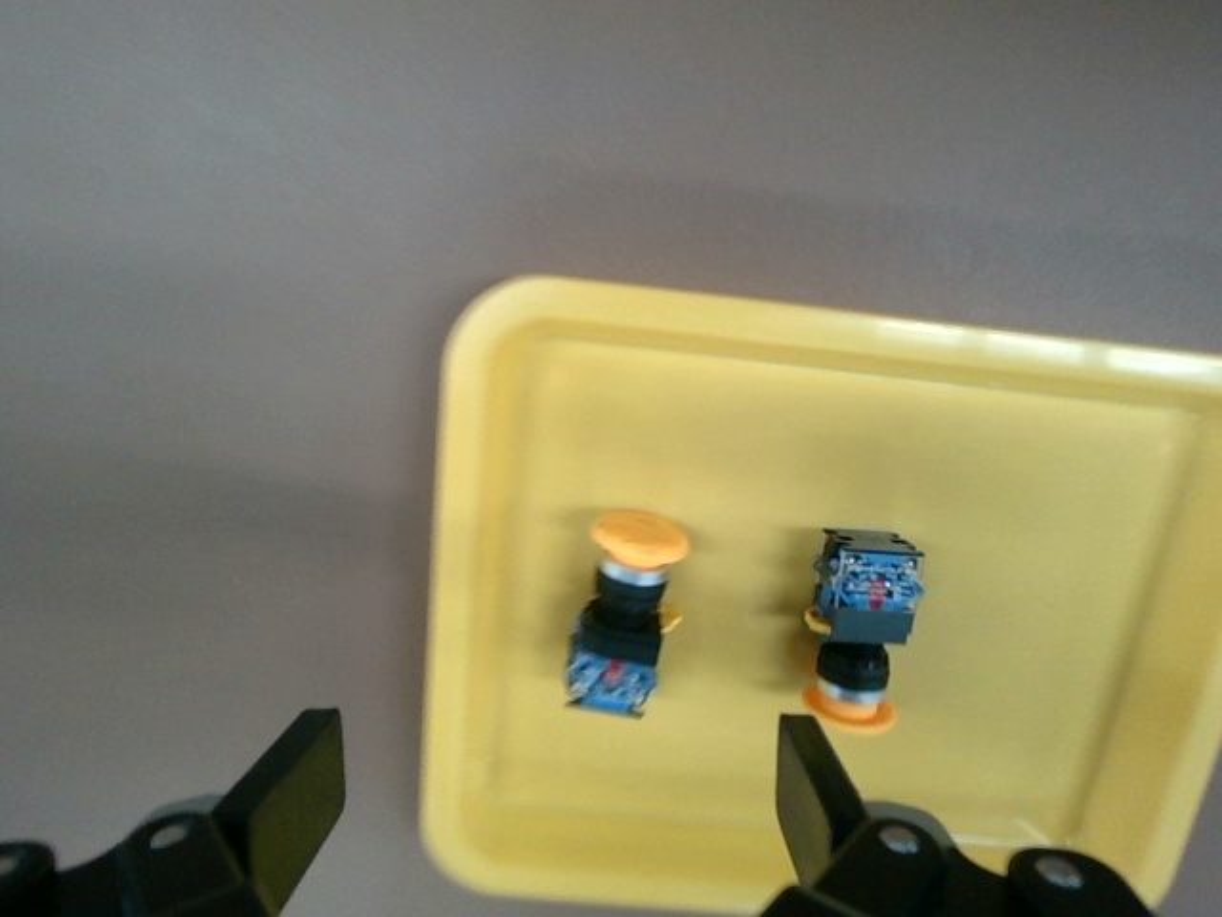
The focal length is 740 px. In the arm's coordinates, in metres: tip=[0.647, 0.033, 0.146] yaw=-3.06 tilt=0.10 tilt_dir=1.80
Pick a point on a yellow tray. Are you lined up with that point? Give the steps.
Yellow tray: at (1051, 469)
Going straight down, the gripper lands at: (580, 530)
Gap right in the picture ≈ 0.196 m
Gap up in the picture ≈ 0.022 m
Picture right, in the arm's axes = (cos(yaw), sin(yaw)) = (cos(-3.06), sin(-3.06)) = (-0.997, -0.082)
Picture up, in the arm's axes = (-sin(yaw), cos(yaw)) = (0.082, -0.997)
Move = gap right * picture right + gap up * picture up = 0.196 * (-0.997, -0.082) + 0.022 * (0.082, -0.997) = (-0.194, -0.038) m
Goal = tip + move = (0.647, 0.033) + (-0.194, -0.038) = (0.453, -0.005) m
Distance to move = sqrt((-0.194)^2 + (-0.038)^2) = 0.198 m
Lined up (within 0.02 m)? 0.198 >= 0.02, so no
